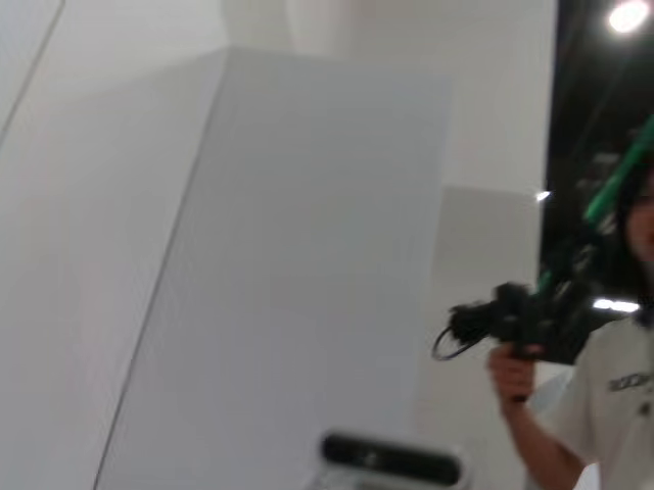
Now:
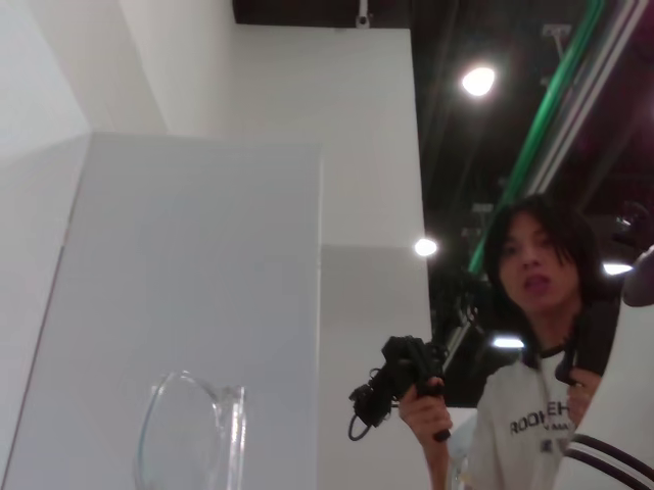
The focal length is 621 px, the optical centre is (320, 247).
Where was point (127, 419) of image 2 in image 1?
[244, 324]
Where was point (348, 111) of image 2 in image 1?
[479, 42]
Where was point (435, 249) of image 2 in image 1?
[549, 200]
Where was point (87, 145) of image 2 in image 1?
[225, 59]
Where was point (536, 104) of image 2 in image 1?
out of view
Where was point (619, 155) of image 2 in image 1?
out of view
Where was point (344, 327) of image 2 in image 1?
[447, 266]
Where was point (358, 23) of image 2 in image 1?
out of view
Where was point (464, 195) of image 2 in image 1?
[588, 143]
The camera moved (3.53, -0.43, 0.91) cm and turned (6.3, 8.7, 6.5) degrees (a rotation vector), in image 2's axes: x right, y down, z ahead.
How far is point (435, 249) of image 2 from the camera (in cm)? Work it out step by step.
In image 1: (549, 200)
Lens distortion: small
Corrected for the turn = (549, 200) rotated by (-6.3, -8.7, -6.5) degrees = (444, 250)
Parallax in x = 444 - 435 = 9 px, too small to triangulate
Estimated depth: about 531.6 cm
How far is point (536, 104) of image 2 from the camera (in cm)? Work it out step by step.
In image 1: out of view, so can't triangulate
Estimated depth: about 397.4 cm
